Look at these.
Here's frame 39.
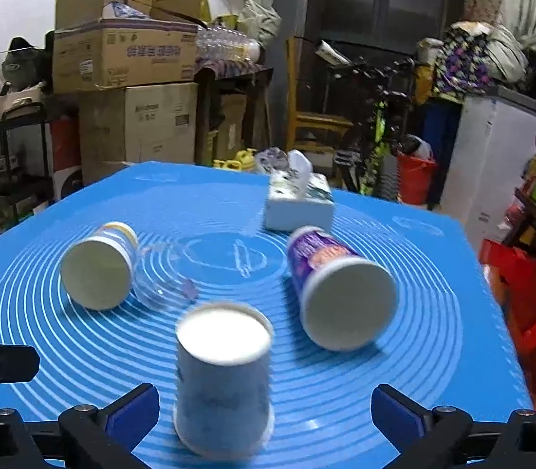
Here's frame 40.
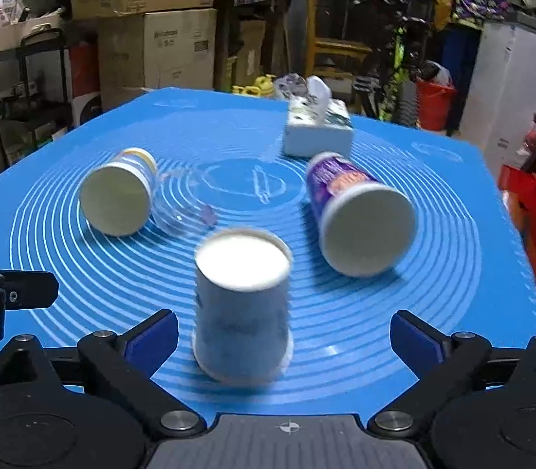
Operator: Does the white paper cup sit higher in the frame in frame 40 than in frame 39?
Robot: yes
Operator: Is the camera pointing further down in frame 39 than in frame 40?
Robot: no
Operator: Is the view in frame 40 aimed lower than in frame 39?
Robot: yes
